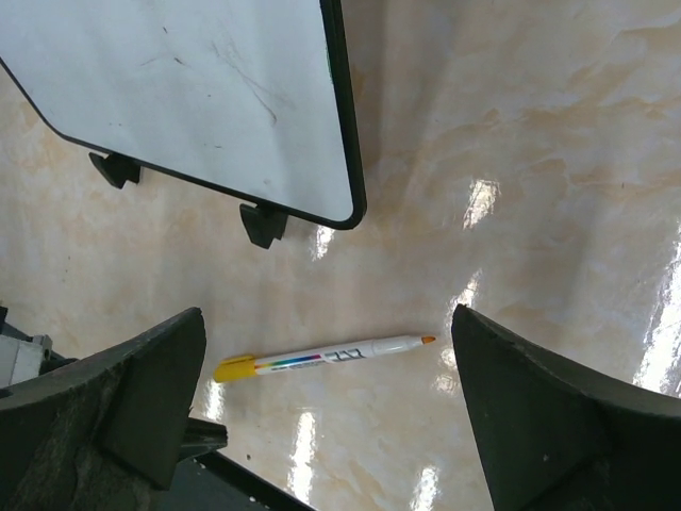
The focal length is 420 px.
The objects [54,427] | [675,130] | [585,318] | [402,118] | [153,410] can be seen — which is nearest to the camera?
[54,427]

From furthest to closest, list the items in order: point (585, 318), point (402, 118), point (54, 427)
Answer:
point (402, 118) → point (585, 318) → point (54, 427)

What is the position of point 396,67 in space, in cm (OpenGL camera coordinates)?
(2.9, 10.0, -21.6)

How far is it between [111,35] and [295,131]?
4.40 inches

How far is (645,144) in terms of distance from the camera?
0.17 m

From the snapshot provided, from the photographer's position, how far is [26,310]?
0.46m

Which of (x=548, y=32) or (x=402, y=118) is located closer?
(x=548, y=32)

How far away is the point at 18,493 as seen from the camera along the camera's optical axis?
0.06m

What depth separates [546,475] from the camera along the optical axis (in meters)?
0.08

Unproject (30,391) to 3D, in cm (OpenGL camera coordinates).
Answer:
(-5.5, -2.3, -7.3)

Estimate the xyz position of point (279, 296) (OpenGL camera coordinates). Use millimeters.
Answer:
(-40, -25, -276)

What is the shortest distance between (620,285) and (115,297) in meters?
0.38

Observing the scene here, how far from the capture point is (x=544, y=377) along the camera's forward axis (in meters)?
0.08

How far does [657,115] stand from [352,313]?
6.79 inches

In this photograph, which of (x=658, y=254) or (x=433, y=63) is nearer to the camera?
(x=658, y=254)

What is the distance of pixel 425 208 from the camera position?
219mm

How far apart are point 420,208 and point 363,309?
68 millimetres

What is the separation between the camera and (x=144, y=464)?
0.327 ft

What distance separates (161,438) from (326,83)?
130mm

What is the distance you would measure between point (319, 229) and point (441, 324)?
3.53 inches

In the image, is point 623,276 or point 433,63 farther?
point 433,63

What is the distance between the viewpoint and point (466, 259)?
21.2 cm

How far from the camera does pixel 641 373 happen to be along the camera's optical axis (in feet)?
0.59
